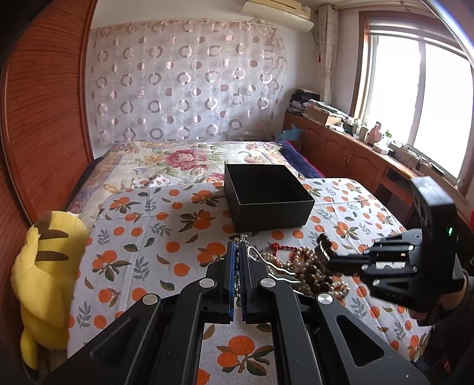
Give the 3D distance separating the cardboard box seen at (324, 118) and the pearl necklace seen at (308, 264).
approx 181.5 centimetres

